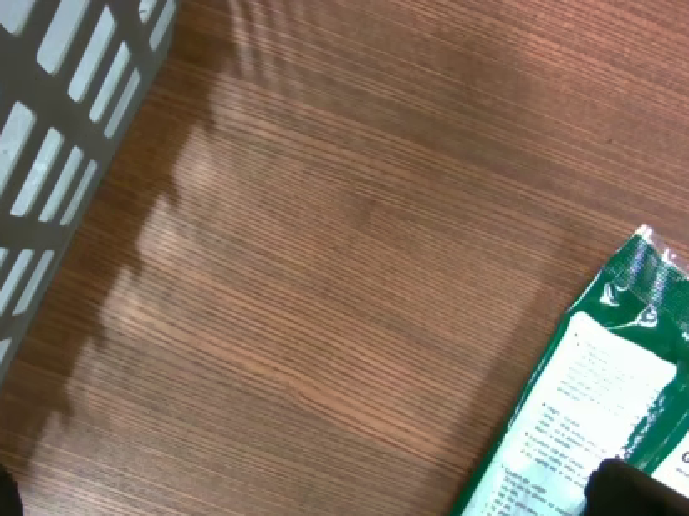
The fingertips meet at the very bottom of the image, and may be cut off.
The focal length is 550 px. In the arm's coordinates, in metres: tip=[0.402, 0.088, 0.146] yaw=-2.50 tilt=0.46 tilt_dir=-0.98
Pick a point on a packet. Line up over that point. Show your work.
Packet: pixel (673, 386)
Spot straight below the gripper: (293, 376)
Error right in the image ≈ 0.172 m
Error up in the image ≈ -0.001 m
Image right, in the arm's axes = (cos(yaw), sin(yaw)) = (cos(-2.50), sin(-2.50)) = (-0.801, -0.598)
Image up, in the arm's axes = (-sin(yaw), cos(yaw)) = (0.598, -0.801)
Move = error right · image right + error up · image up = 0.172 · (-0.801, -0.598) + (-0.001) · (0.598, -0.801) = (-0.138, -0.102) m
Goal = tip + move = (0.402, 0.088) + (-0.138, -0.102) = (0.264, -0.014) m
Distance to move = √((-0.138)² + (-0.102)²) = 0.172 m
Lined up to begin with (within 0.02 m)? 0.172 ≥ 0.02, so no
